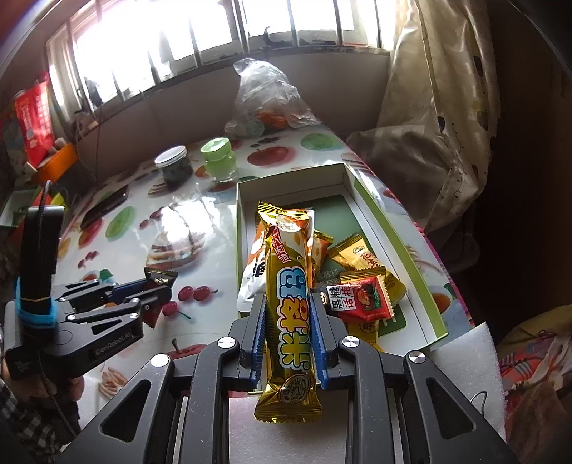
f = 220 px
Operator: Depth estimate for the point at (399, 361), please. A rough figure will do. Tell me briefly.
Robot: About 0.07 meters from the camera.
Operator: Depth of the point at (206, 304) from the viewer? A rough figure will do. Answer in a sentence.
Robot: It's 0.21 meters away.
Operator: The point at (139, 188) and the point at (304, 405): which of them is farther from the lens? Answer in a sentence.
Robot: That would be the point at (139, 188).
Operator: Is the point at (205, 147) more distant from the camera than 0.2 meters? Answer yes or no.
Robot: Yes.
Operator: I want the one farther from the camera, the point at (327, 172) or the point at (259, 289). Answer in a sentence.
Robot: That's the point at (327, 172).
